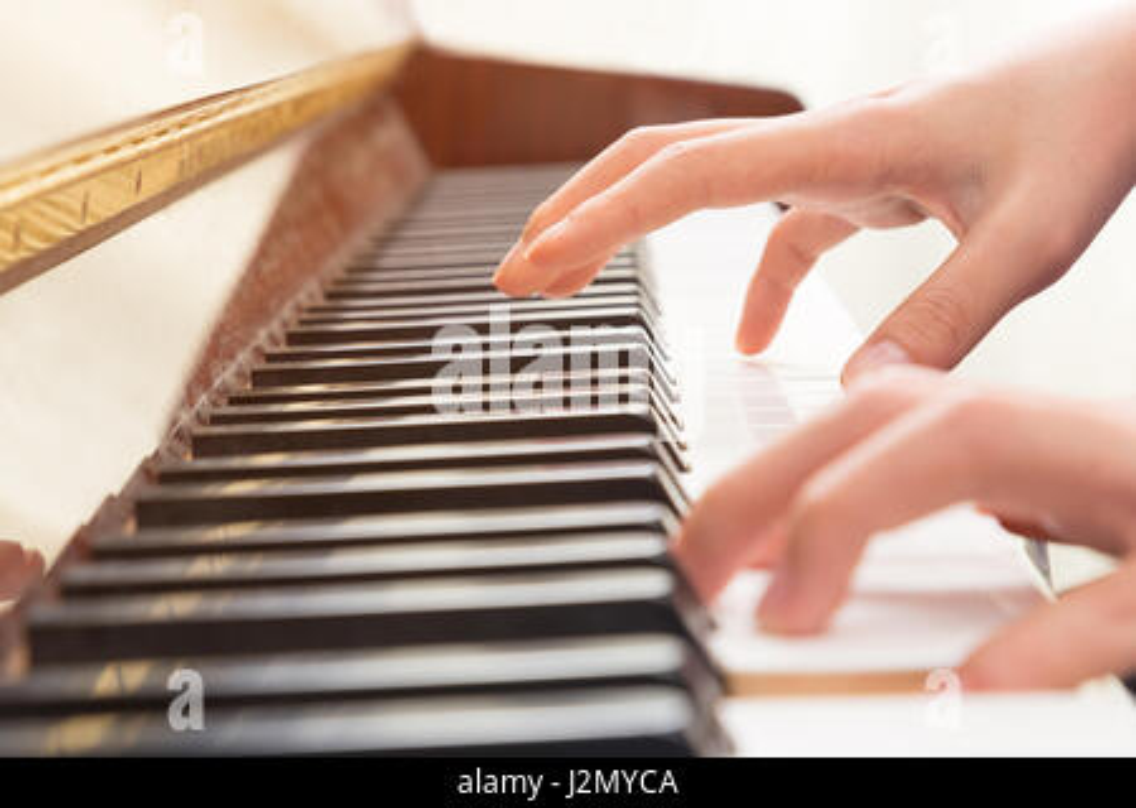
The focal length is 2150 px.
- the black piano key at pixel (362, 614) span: 9.3 centimetres.
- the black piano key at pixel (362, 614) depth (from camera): 30.0 centimetres.
